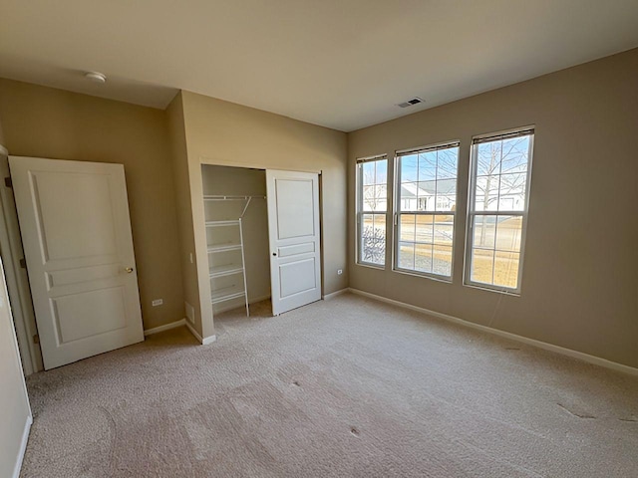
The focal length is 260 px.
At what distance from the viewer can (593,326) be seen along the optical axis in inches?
97.0

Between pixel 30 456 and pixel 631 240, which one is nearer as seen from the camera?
pixel 30 456

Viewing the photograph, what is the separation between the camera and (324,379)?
2357 mm

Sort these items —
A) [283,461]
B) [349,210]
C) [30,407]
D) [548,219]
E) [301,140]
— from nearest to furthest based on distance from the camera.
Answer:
[283,461], [30,407], [548,219], [301,140], [349,210]

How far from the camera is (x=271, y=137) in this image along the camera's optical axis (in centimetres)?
343

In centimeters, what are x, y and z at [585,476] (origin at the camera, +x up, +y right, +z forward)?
(-136, 153, 147)

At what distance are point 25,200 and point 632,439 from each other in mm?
5114

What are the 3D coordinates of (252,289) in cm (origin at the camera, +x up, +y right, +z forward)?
(-83, -109, 424)

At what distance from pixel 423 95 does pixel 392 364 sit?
9.79ft

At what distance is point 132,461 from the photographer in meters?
1.62

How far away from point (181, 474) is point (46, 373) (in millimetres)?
2077

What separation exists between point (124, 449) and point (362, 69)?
348 centimetres

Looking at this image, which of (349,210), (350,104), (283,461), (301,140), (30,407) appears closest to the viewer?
(283,461)

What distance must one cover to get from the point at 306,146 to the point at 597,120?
3.12 m

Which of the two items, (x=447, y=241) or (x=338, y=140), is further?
(x=338, y=140)

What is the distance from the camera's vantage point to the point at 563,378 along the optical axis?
89.9 inches

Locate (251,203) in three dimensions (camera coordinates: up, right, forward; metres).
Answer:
(0.56, -1.07, 4.08)

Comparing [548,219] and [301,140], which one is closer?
[548,219]

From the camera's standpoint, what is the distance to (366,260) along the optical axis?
4.49 m

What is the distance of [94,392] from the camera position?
223 cm

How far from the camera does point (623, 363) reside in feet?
7.73

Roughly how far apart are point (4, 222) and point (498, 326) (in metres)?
5.14

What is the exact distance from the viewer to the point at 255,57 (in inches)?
84.5
